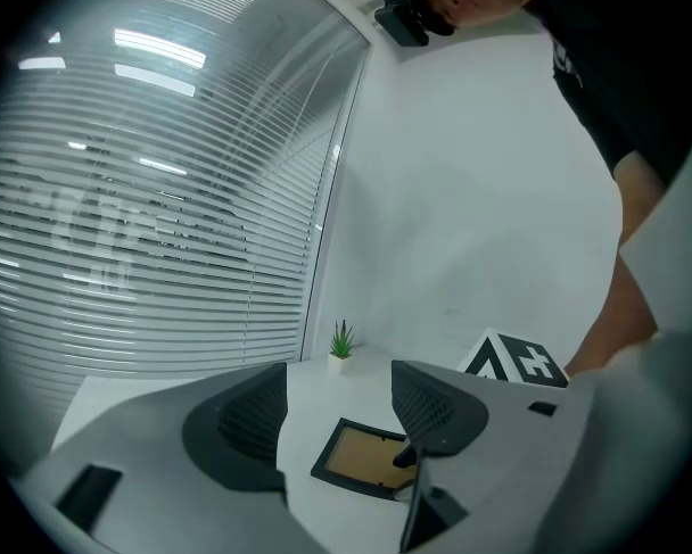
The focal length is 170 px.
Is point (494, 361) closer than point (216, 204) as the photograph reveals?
Yes

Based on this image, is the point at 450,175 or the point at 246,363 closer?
the point at 246,363

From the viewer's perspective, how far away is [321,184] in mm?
489

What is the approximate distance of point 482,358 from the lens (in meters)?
0.11

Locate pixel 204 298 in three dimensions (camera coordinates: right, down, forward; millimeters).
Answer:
(-292, 44, 295)

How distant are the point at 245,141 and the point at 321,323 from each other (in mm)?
518

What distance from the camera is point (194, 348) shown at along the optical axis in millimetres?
275

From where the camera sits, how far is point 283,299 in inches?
17.16

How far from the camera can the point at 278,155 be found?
37.6 cm

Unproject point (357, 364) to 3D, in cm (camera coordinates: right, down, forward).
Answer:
(3.6, 26.7, 48.8)

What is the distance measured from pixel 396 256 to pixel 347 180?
12.81 inches

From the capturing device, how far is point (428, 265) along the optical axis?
1.829ft

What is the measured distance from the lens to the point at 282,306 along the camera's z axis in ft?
1.43

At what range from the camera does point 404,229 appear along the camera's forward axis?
0.63 metres

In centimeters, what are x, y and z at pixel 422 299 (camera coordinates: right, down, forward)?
(26.3, 7.8, 55.7)

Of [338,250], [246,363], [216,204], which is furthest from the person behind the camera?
[338,250]

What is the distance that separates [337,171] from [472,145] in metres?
0.54

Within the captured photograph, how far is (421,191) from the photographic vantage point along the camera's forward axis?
1.961 ft

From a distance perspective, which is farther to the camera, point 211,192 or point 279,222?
point 279,222

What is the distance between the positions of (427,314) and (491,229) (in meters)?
0.35

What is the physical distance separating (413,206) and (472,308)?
0.42 metres

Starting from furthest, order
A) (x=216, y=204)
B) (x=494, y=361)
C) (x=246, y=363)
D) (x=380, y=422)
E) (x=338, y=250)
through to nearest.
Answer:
(x=338, y=250)
(x=246, y=363)
(x=216, y=204)
(x=380, y=422)
(x=494, y=361)

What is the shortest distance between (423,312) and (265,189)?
1.952ft
